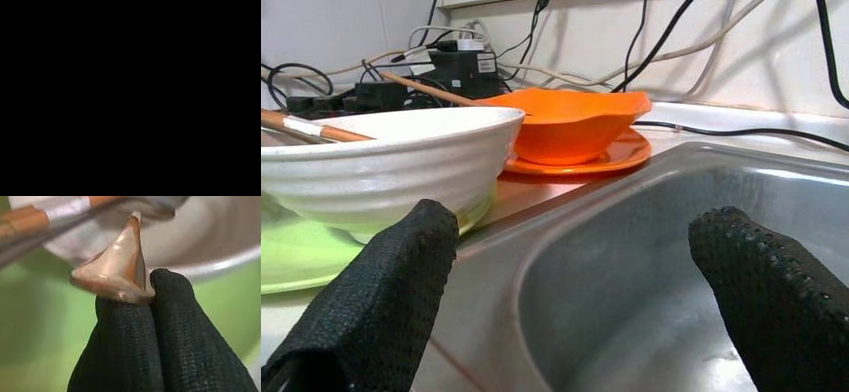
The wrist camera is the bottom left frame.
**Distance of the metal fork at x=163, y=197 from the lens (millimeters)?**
roughly 203 mm

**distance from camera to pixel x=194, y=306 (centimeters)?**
roughly 7.7 cm

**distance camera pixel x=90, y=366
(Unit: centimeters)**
roughly 6.8 cm

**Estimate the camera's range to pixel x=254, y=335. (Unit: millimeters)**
roughly 196 mm

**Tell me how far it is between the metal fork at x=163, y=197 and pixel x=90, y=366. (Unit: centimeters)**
roughly 15.3 cm

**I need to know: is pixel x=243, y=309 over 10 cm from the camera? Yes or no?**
yes

